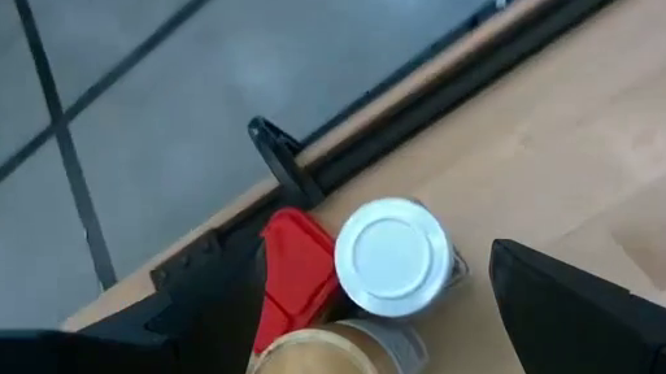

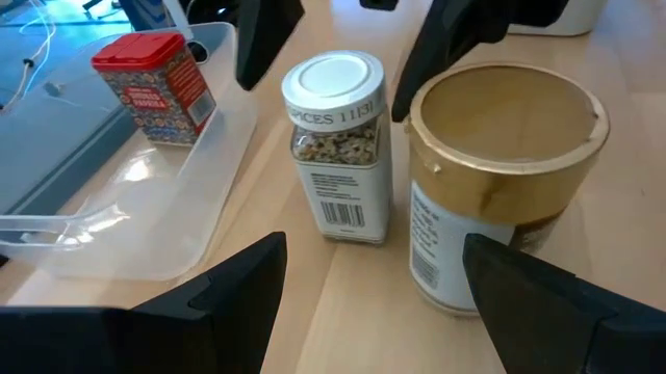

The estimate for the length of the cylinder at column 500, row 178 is 10.7 cm.
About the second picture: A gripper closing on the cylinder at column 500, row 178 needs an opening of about 5.7 cm.
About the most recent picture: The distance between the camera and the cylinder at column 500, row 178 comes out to 9.4 cm.
